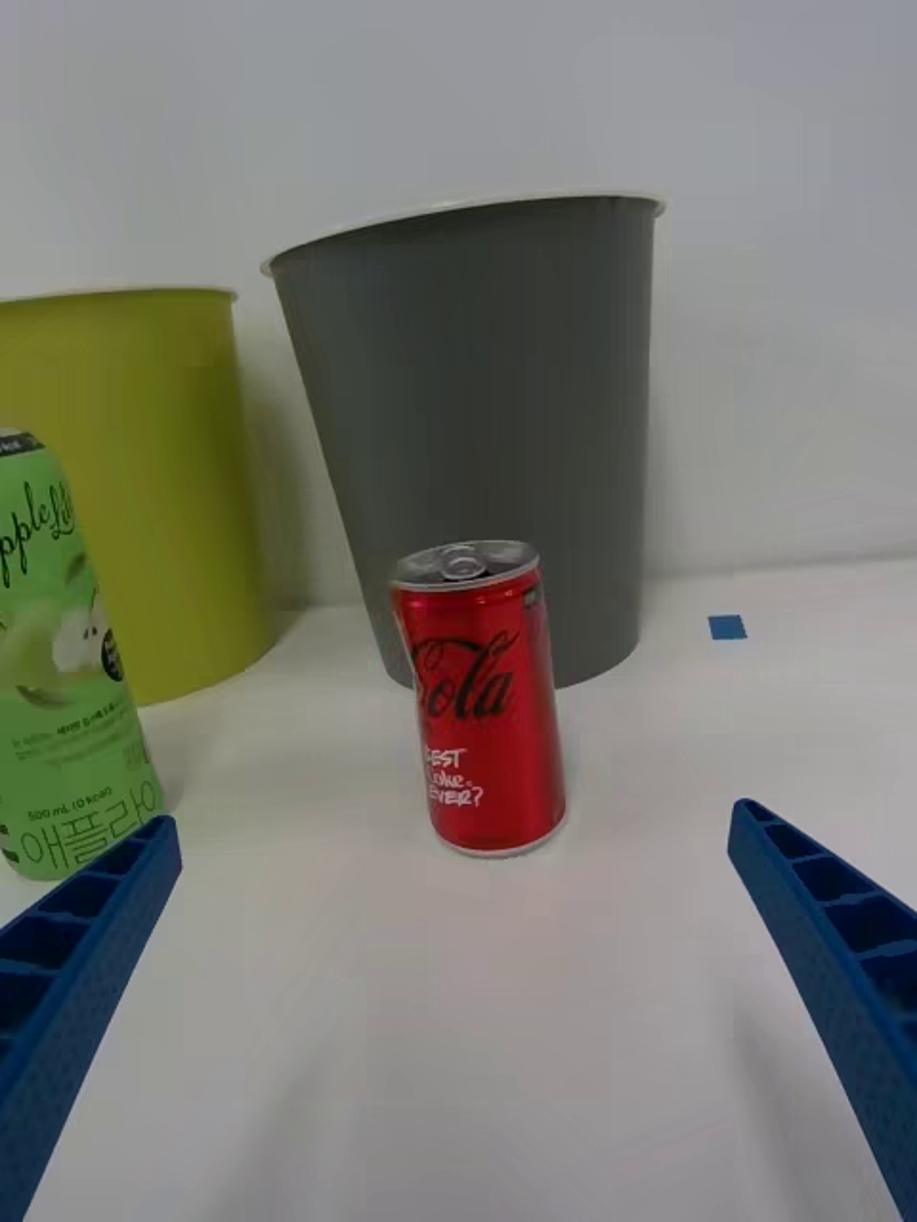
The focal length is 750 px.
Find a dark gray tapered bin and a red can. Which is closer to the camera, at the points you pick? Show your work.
Dark gray tapered bin: pixel (486, 371), depth ≈ 32.9 cm
Red can: pixel (476, 638), depth ≈ 23.9 cm
Comparison: 23.9 < 32.9
Closer to the camera: red can
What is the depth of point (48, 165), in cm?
49.9
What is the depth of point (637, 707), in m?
0.37
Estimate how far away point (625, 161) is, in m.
0.46
